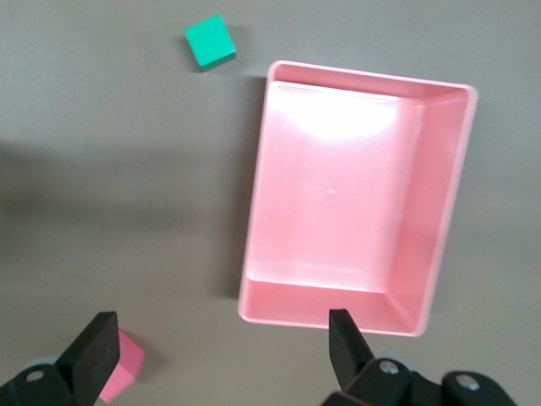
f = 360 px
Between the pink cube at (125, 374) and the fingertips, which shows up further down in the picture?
the pink cube at (125, 374)

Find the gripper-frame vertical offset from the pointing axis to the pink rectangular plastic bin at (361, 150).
up by 6.8 centimetres

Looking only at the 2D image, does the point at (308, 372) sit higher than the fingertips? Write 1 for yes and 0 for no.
0

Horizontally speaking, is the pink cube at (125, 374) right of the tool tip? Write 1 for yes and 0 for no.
0

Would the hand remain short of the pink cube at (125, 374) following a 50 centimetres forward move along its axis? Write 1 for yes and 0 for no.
0

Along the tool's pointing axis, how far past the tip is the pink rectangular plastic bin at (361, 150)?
around 36.4 centimetres

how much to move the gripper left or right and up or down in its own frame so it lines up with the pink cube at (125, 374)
left by 16.3 centimetres / down by 25.3 centimetres

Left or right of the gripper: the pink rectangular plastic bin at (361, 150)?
right

